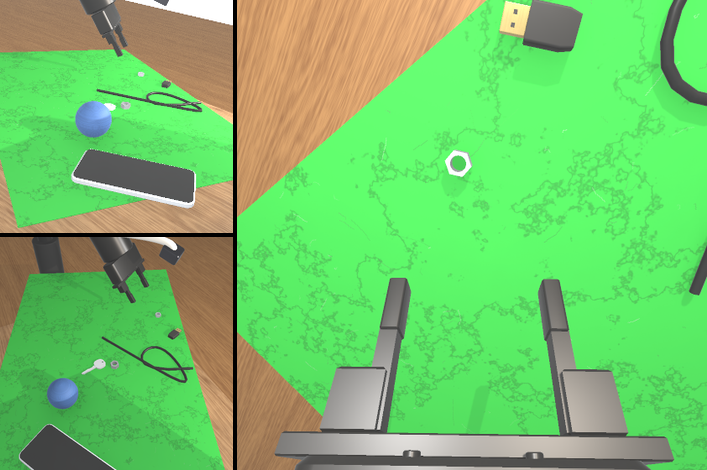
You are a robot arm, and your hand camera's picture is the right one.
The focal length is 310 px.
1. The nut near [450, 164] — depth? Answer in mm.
Close to 167 mm.
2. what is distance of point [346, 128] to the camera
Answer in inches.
Close to 6.8 in.
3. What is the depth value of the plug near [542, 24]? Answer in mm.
139 mm, roughly.
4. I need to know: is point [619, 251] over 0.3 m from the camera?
No.
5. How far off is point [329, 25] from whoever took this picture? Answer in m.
Maybe 0.718 m.
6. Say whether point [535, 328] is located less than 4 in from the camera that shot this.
No.
